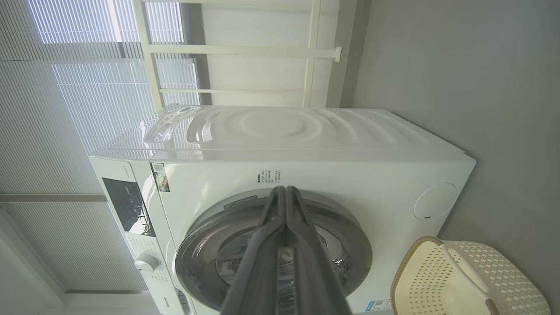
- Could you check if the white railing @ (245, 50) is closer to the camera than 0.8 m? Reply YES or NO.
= NO
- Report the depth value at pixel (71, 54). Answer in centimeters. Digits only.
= 121.7
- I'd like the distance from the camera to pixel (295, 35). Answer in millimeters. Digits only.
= 1201
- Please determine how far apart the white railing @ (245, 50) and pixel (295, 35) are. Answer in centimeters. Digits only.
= 30.0
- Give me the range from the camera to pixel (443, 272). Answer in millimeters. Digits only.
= 535
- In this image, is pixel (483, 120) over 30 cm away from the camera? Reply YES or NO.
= YES
